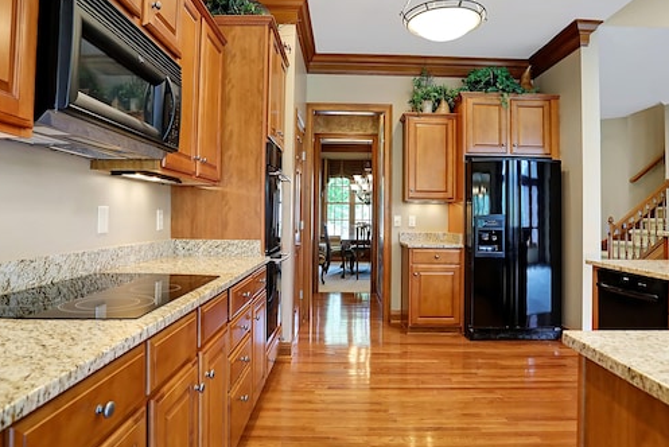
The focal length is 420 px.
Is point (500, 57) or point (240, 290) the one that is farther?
point (500, 57)

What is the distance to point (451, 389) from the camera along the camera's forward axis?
2820mm

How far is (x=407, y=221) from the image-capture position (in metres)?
4.61

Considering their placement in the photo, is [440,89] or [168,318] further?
[440,89]

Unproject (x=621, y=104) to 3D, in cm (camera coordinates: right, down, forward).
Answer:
(442, -184, 630)

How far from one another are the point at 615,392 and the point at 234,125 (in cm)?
240

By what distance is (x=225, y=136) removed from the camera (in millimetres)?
2715

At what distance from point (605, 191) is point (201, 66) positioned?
7329 millimetres

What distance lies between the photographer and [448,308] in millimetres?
4065

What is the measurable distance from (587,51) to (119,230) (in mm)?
3987

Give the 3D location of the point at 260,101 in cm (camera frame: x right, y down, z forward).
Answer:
(-48, -79, 270)

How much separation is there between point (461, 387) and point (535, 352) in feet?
3.64

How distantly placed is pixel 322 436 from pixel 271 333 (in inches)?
31.4

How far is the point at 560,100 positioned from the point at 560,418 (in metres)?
2.93

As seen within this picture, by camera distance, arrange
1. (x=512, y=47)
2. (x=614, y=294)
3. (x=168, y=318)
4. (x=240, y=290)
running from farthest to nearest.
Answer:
(x=512, y=47) → (x=614, y=294) → (x=240, y=290) → (x=168, y=318)

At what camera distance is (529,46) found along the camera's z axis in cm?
409

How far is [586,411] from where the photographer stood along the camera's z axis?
1.07 metres

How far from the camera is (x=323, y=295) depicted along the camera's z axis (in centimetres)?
609

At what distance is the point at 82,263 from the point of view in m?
1.84

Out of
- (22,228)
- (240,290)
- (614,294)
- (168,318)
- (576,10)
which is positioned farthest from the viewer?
(576,10)

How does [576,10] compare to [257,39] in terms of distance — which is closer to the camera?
[257,39]

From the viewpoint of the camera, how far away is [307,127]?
4.60m

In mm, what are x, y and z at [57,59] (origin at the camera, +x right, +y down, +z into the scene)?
(-693, -411, 1055)
